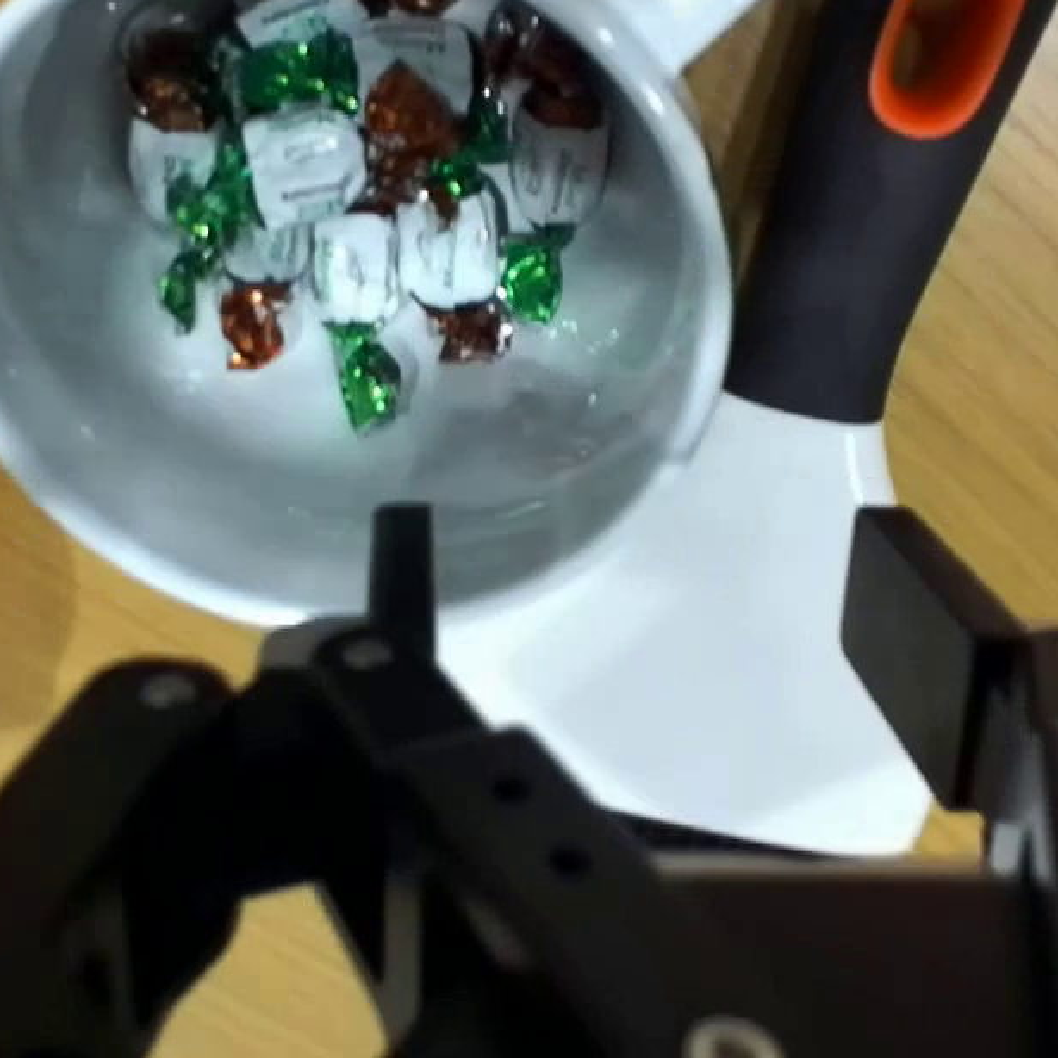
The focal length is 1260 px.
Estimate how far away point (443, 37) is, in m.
0.215
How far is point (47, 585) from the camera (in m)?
0.341
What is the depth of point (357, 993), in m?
0.419
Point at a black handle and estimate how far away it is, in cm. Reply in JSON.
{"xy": [872, 197], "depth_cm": 22.4}
